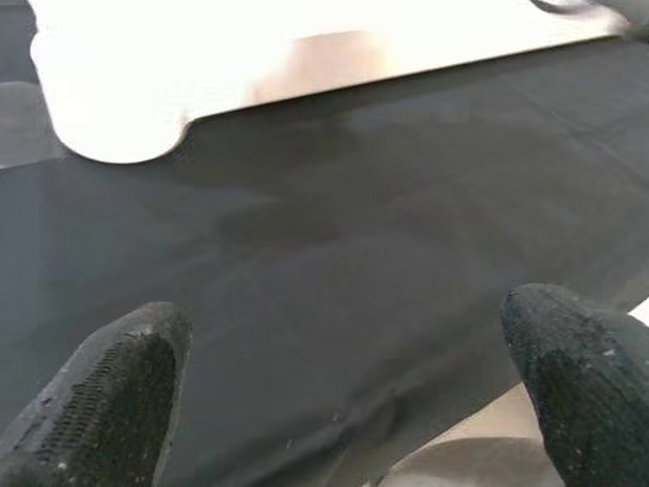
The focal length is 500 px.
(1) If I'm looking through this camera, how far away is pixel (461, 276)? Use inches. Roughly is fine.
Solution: Depth: 8 inches.
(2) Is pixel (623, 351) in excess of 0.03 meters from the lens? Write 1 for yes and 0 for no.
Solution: 1
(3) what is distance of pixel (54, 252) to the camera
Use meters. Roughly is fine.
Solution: Depth: 0.17 meters.
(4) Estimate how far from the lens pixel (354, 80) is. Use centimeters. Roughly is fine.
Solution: Estimated at 28 centimeters.
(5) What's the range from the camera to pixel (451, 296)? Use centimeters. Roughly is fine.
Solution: Maybe 20 centimeters.
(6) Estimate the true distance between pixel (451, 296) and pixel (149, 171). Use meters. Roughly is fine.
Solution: I'd say 0.14 meters.
